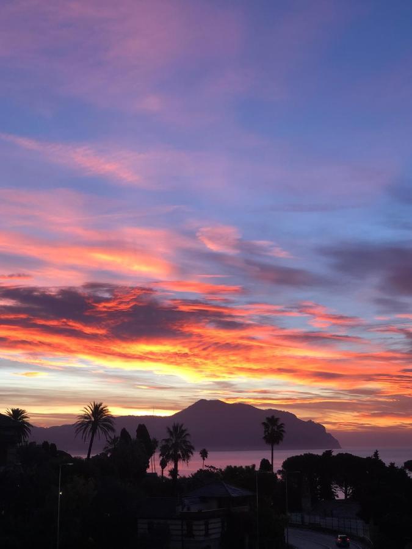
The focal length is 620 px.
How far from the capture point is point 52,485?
253 feet

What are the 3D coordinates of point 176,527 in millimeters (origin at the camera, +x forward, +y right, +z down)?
(74125, -3598, 30509)

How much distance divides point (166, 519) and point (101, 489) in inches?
392

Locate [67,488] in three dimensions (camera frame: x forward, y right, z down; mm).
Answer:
(72875, -16387, 25374)

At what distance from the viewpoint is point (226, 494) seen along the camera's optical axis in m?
79.1

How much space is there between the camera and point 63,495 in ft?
231

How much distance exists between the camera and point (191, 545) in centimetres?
7350

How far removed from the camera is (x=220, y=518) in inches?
3061

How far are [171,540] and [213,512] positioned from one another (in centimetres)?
617

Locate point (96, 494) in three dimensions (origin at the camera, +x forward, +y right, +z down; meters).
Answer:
(78.00, -13.83, 27.85)

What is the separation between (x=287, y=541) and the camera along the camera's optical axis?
79625 mm

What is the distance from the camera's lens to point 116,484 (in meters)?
79.2

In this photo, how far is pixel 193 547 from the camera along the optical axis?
73.2 meters

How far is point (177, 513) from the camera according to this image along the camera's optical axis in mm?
74438
